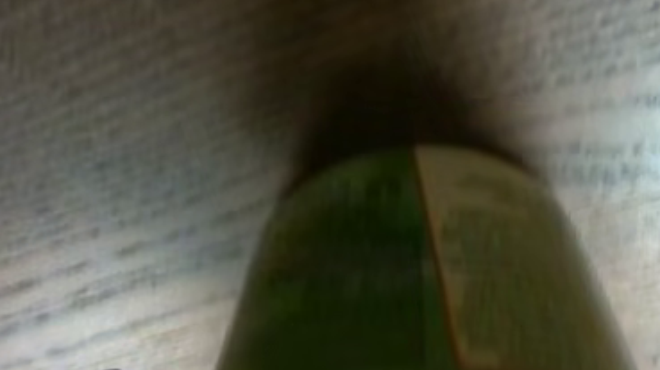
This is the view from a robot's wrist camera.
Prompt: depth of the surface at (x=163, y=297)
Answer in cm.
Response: 13.1 cm, roughly.

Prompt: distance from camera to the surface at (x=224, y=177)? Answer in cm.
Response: 11.1 cm from the camera.

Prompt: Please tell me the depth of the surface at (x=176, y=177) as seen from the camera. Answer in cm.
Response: 11.2 cm or so.

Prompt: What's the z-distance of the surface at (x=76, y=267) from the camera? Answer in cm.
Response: Around 12.8 cm.

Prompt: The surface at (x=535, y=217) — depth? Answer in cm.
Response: Somewhere near 8.4 cm.

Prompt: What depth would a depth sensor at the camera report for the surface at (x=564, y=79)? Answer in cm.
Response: The camera is 9.2 cm from the surface at (x=564, y=79).

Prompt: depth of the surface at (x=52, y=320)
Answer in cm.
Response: The camera is 13.8 cm from the surface at (x=52, y=320).

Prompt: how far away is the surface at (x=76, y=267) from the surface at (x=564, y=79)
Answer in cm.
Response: 10.4 cm

